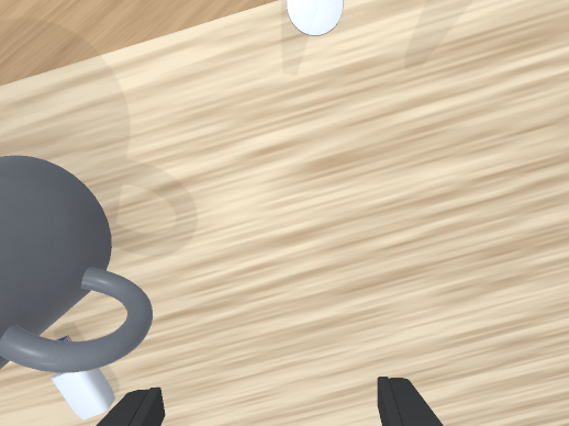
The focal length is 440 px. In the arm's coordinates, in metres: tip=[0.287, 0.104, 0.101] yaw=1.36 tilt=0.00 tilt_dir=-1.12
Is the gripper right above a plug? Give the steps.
Plug: pixel (85, 390)
Spot straight below the gripper: (291, 229)
Gap right in the image ≈ -0.108 m
Gap up in the image ≈ -0.075 m
Image right, in the arm's axes = (cos(yaw), sin(yaw)) = (cos(1.36), sin(1.36)) = (0.209, 0.978)
Image up, in the arm's axes = (-sin(yaw), cos(yaw)) = (-0.978, 0.209)
Move = gap right * image right + gap up * image up = -0.108 * (0.209, 0.978) + (-0.075) * (-0.978, 0.209) = (0.051, -0.121) m
Target = tip + move = (0.287, 0.104) + (0.051, -0.121) = (0.338, -0.017) m
Distance to move = sqrt(0.051^2 + (-0.121)^2) = 0.131 m
Lined up (within 0.02 m)? 0.131 >= 0.02, so no
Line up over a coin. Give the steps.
Coin: pixel (314, 4)
Spot straight below the gripper: (291, 229)
Gap right in the image ≈ 0.015 m
Gap up in the image ≈ 0.097 m
Image right, in the arm's axes = (cos(yaw), sin(yaw)) = (cos(1.36), sin(1.36)) = (0.209, 0.978)
Image up, in the arm's axes = (-sin(yaw), cos(yaw)) = (-0.978, 0.209)
Move = gap right * image right + gap up * image up = 0.015 * (0.209, 0.978) + 0.097 * (-0.978, 0.209) = (-0.092, 0.035) m
Target = tip + move = (0.287, 0.104) + (-0.092, 0.035) = (0.195, 0.139) m
Distance to move = sqrt((-0.092)^2 + 0.035^2) = 0.098 m
Already lined up (within 0.02 m)? 0.098 >= 0.02, so no
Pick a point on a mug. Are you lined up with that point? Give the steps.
Mug: pixel (37, 270)
Spot straight below the gripper: (291, 229)
Gap right in the image ≈ -0.088 m
Gap up in the image ≈ 0.006 m, after correcting for the viewing angle (in raw pixels, the point is below the landing spot)
Image right, in the arm's axes = (cos(yaw), sin(yaw)) = (cos(1.36), sin(1.36)) = (0.209, 0.978)
Image up, in the arm's axes = (-sin(yaw), cos(yaw)) = (-0.978, 0.209)
Move = gap right * image right + gap up * image up = -0.088 * (0.209, 0.978) + 0.006 * (-0.978, 0.209) = (-0.024, -0.085) m
Target = tip + move = (0.287, 0.104) + (-0.024, -0.085) = (0.263, 0.019) m
Distance to move = sqrt((-0.024)^2 + (-0.085)^2) = 0.088 m
Lined up (within 0.02 m)? 0.088 >= 0.02, so no
